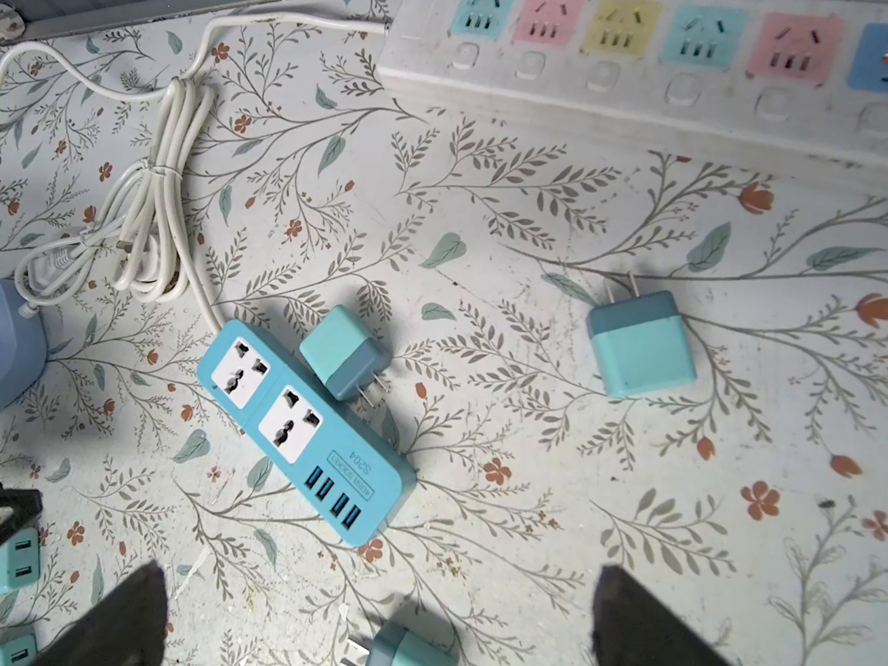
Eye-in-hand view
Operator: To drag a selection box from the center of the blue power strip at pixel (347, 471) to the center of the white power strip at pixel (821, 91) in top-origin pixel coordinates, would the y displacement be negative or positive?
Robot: Negative
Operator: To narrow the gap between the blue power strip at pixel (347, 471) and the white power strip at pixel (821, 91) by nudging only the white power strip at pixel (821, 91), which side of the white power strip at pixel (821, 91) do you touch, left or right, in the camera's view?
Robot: Right
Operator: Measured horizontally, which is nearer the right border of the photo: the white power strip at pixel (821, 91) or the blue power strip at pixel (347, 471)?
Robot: The white power strip
